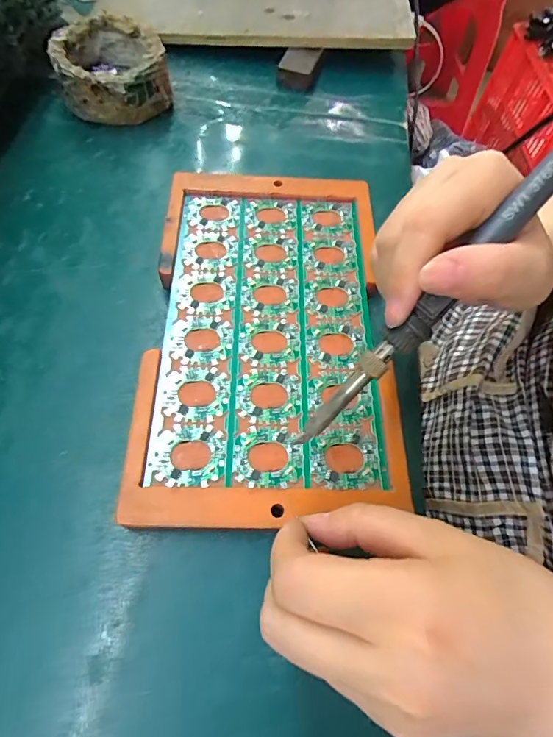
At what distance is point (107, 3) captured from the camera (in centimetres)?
39.6

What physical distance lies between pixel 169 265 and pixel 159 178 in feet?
0.305

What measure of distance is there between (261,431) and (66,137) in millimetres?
289

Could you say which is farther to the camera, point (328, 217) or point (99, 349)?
point (328, 217)

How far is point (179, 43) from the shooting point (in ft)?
1.271

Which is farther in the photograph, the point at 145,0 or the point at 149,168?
the point at 145,0

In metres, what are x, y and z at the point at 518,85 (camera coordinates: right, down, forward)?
(0.654, -0.766, 1.149)

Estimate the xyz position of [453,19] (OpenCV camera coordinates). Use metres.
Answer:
(0.503, -0.992, 1.206)

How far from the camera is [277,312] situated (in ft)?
0.849

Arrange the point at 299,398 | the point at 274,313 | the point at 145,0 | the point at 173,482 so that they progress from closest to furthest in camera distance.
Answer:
the point at 173,482
the point at 299,398
the point at 274,313
the point at 145,0

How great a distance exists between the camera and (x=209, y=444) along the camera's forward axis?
0.219 meters

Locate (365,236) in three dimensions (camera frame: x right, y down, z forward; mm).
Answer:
(61, -91, 294)

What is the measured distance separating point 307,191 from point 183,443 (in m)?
0.198

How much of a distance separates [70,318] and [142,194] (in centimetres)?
11.3

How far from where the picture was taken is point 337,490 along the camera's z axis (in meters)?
0.207

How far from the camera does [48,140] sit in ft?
1.092

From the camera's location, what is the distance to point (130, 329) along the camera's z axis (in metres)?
0.261

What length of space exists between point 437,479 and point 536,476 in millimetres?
64

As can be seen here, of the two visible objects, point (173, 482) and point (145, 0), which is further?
point (145, 0)

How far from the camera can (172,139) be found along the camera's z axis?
34.1cm

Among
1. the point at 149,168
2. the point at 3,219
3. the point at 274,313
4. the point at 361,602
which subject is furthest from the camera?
the point at 149,168

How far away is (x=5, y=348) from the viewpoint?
0.245m

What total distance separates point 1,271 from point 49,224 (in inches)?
1.89
